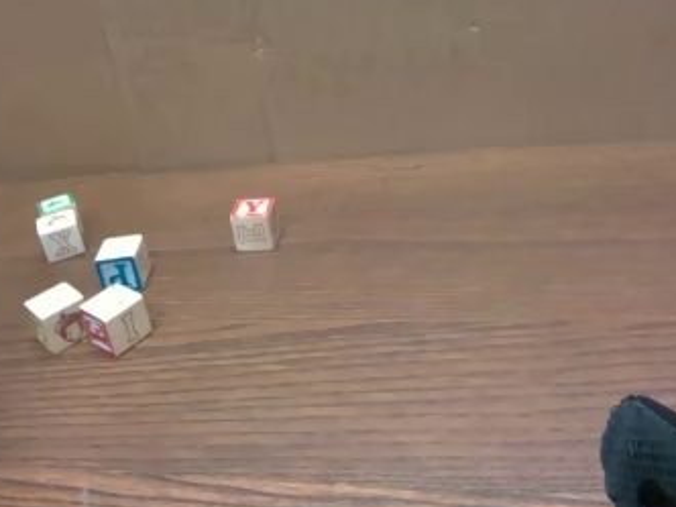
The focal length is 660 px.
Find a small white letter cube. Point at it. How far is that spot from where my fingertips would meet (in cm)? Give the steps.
Where the fingertips would meet: at (288, 427), depth ≈ 9.5 cm
Small white letter cube: at (53, 306), depth ≈ 42.7 cm
Ahead = object depth - fingertip depth = 42.7 - 9.5 = 33.2 cm
Right of the fingertips ≈ -15.2 cm
Down from the fingertips ≈ 4.4 cm
Straight-line distance = √(ahead² + right² + down²) = √(33.2² + (-15.2)² + 4.4²) = 36.8 cm
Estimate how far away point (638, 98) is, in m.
0.571
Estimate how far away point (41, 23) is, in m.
0.652
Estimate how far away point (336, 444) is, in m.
0.327
